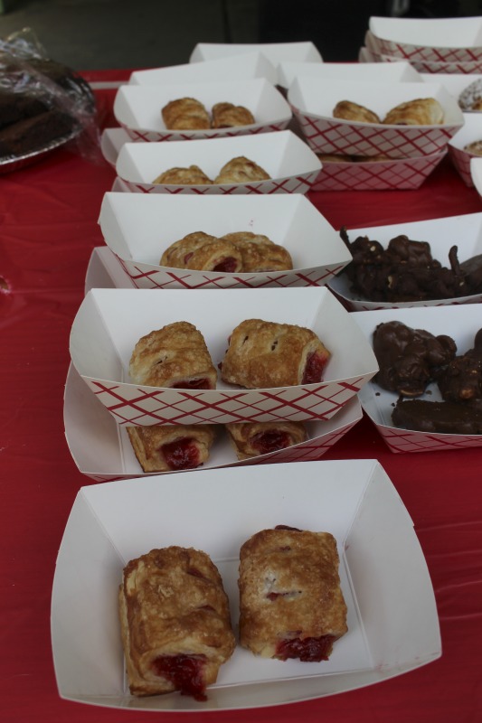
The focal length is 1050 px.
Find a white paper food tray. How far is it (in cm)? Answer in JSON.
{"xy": [222, 533], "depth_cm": 52.8}
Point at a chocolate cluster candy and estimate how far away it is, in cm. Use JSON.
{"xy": [410, 357], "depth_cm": 62.0}
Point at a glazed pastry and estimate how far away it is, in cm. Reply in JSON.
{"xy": [174, 622], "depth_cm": 46.8}
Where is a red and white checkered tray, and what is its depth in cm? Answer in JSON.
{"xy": [216, 322], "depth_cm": 63.8}
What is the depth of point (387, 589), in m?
0.497
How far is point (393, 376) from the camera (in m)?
0.626
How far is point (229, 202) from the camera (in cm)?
73.6
